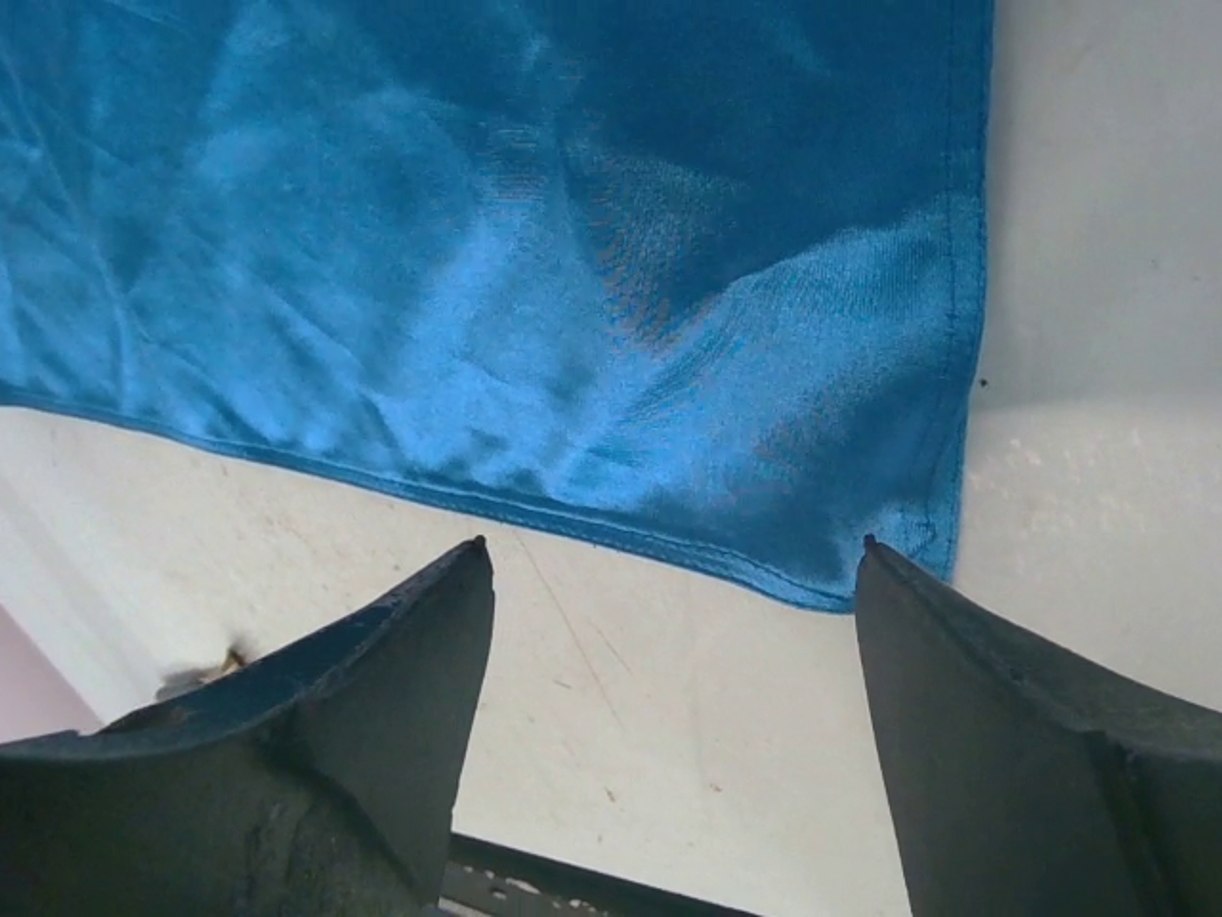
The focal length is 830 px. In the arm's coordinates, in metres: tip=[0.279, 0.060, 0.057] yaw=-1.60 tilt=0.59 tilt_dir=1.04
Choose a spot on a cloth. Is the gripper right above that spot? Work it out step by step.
Cloth: at (520, 262)
Where the gripper would land: (779, 431)
Error right in the picture ≈ -0.069 m
Error up in the picture ≈ 0.025 m
Picture right, in the arm's axes = (cos(yaw), sin(yaw)) = (cos(-1.60), sin(-1.60)) = (-0.029, -1.000)
Picture up, in the arm's axes = (-sin(yaw), cos(yaw)) = (1.000, -0.029)
Move = error right · picture right + error up · picture up = -0.069 · (-0.029, -1.000) + 0.025 · (1.000, -0.029) = (0.027, 0.068) m
Target = tip + move = (0.279, 0.060) + (0.027, 0.068) = (0.306, 0.128) m
Distance to move = √(0.027² + 0.068²) = 0.073 m
Lined up (within 0.02 m)? 0.073 ≥ 0.02, so no
